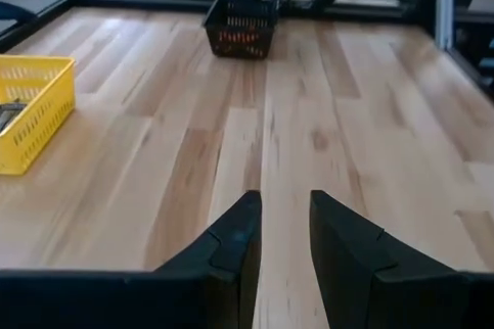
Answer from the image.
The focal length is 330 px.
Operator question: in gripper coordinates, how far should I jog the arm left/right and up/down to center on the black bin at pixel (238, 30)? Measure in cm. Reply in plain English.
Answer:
Shift 4.0 cm to the left and 5.5 cm up.
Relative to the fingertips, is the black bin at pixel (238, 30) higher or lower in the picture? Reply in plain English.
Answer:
The black bin at pixel (238, 30) is higher in the picture.
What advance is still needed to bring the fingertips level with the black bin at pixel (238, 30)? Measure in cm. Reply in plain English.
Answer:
42.8 cm in the pointing direction.
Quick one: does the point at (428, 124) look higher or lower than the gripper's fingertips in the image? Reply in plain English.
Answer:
In the image, the point at (428, 124) appears higher than the gripper's fingertips.
